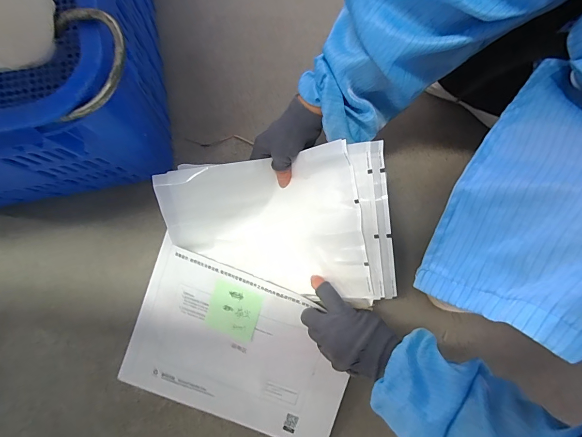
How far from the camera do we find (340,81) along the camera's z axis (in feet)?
1.169

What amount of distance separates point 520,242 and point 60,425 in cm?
63.2

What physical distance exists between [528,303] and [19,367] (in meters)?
0.655

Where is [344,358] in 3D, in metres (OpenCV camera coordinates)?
(0.062, 0.162, 0.381)

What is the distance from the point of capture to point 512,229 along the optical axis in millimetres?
216

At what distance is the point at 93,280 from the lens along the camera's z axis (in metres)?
0.526

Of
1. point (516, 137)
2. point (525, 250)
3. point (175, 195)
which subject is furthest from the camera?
point (175, 195)

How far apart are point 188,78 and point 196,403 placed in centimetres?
53.3

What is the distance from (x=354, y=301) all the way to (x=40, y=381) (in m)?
0.483

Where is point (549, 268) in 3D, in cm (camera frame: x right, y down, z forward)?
(14.8, 2.9, 18.8)

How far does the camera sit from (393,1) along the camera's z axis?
0.302 metres

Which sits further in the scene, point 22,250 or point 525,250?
point 22,250

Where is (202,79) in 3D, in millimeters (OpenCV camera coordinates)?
(-157, -248, 587)

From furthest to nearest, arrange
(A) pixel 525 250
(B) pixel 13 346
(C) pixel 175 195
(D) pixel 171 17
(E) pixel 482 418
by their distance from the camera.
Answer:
(D) pixel 171 17
(B) pixel 13 346
(C) pixel 175 195
(E) pixel 482 418
(A) pixel 525 250

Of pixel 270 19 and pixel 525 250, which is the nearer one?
pixel 525 250

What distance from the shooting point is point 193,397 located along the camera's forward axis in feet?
1.627

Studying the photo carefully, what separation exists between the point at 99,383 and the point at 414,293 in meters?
0.508

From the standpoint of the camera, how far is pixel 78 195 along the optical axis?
1.772 feet

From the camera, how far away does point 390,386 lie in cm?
32.4

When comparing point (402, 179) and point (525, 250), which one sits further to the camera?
point (402, 179)

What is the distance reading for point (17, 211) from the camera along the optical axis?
1.774 feet

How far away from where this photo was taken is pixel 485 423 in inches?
10.99

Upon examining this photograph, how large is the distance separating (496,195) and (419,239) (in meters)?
0.328
